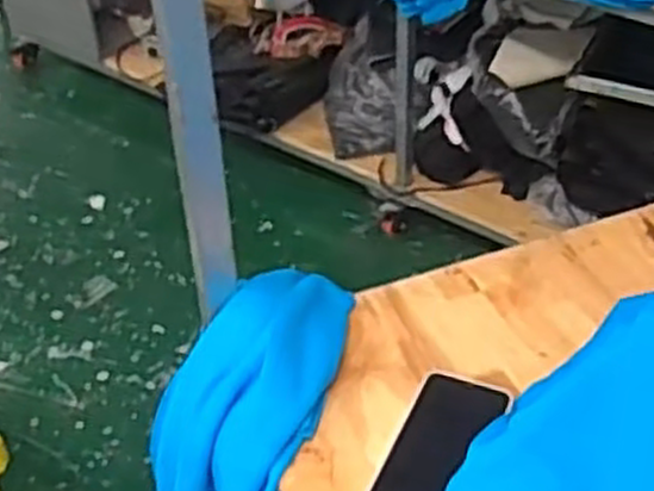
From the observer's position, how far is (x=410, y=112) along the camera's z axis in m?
2.18

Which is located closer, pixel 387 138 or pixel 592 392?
pixel 592 392

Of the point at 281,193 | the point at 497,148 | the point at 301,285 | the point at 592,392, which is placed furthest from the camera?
the point at 281,193

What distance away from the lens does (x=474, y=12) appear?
2.33 metres

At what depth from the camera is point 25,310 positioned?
214.7 cm

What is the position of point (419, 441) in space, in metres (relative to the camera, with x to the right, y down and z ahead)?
(0.075, 0.158, 0.749)

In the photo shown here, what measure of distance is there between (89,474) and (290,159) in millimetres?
1012

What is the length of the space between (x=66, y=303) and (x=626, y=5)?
4.421 feet

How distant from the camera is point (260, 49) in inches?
106.36

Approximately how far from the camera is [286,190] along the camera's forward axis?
245.5 centimetres

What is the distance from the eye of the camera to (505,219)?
86.23 inches

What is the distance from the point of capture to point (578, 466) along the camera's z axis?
630 mm

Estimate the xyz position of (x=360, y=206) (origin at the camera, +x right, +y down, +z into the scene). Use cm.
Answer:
(8.4, -9.6, 233.5)

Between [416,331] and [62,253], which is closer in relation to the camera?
[416,331]

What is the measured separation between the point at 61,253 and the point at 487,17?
3.892 feet

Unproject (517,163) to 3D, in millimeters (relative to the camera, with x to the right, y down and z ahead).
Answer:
(443, -190, 2154)

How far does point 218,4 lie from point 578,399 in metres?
2.26

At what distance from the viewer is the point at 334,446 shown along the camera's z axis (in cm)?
76.0

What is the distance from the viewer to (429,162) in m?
2.23

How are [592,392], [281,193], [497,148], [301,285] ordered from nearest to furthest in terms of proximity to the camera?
1. [592,392]
2. [301,285]
3. [497,148]
4. [281,193]

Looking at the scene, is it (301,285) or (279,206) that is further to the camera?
(279,206)

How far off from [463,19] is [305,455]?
1737 mm

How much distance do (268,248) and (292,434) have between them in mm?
1528
